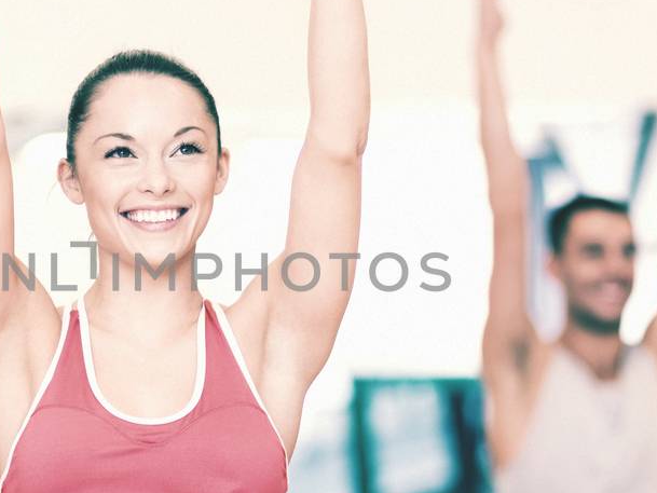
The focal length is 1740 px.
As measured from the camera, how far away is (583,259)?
15.4 feet

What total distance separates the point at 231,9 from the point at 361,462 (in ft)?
4.24

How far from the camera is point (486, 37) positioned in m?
4.46

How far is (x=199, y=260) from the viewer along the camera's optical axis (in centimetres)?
464

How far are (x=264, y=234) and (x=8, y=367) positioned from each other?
1993 mm

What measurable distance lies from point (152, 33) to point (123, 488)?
240cm

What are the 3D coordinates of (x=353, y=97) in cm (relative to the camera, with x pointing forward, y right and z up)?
(273, 4, 23)

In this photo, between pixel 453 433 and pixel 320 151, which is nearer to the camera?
pixel 320 151

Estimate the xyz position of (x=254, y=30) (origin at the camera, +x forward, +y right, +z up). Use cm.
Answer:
(481, -21, 60)

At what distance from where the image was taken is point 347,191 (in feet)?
9.13

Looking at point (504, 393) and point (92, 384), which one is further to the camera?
point (504, 393)

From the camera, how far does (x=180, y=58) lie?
191 inches

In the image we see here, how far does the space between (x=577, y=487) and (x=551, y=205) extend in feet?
2.50

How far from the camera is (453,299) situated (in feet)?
15.4

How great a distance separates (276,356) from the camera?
284 centimetres

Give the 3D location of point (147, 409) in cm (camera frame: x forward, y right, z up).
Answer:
(267, -28, -25)

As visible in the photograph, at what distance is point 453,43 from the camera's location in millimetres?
4902

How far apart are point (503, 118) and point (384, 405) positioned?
831 mm

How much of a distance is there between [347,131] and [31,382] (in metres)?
0.64

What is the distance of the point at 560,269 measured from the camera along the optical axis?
468 cm

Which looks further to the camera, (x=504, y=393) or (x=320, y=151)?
(x=504, y=393)
